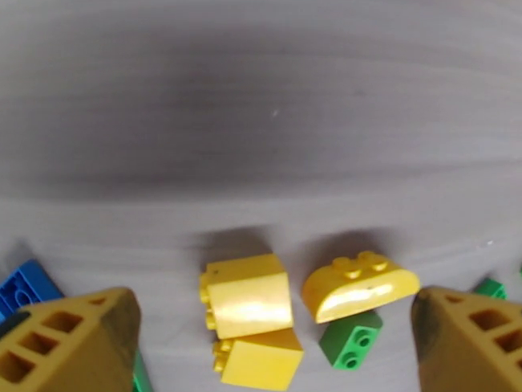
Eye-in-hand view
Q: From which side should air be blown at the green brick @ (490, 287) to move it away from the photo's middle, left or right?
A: Left
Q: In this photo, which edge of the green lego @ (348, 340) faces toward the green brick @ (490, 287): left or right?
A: Right
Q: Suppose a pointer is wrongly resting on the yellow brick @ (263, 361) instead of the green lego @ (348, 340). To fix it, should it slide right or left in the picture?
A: Right
